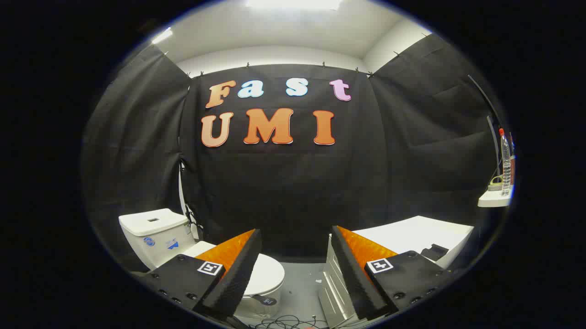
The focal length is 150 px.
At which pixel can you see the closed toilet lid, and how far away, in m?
(265,274), 0.453 m

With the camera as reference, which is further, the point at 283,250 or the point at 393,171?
the point at 283,250

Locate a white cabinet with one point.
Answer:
[412, 233]

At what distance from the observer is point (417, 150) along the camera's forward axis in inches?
31.93

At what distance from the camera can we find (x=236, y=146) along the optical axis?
1.141 meters

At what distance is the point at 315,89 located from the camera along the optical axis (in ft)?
3.765

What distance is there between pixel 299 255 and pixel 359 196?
2.721ft

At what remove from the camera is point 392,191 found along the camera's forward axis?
105.1cm

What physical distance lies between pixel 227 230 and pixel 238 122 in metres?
1.137

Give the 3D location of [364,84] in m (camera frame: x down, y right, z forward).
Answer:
(-0.988, 0.669, 1.147)

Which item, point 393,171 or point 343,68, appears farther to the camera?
point 343,68

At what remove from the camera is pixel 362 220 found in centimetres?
112.3

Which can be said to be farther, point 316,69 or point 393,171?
point 316,69

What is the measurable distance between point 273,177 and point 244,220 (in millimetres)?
516

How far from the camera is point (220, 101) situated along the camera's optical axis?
116.7 cm

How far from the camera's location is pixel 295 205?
3.753ft

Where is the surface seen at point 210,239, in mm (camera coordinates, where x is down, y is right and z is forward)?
(837, -919, 1241)

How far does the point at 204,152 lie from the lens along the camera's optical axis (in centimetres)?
117.0

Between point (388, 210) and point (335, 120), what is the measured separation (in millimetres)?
983
